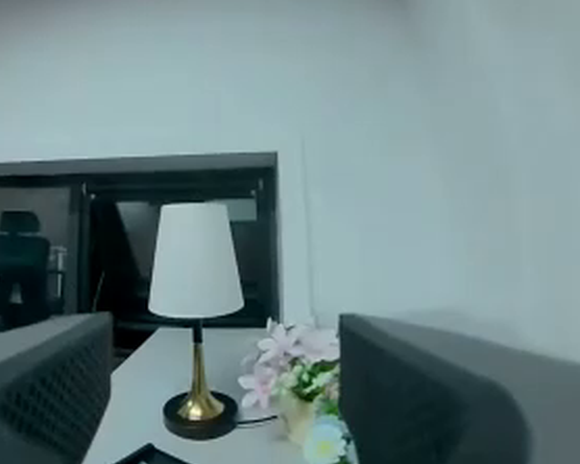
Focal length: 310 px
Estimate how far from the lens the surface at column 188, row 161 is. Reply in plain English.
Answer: The surface at column 188, row 161 sits about 1142 millimetres away.
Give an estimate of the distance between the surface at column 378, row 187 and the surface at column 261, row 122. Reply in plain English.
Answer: About 472 millimetres.
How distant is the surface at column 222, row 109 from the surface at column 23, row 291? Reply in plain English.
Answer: Looks like 1475 millimetres.
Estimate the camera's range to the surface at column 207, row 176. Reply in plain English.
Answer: Roughly 1321 millimetres.
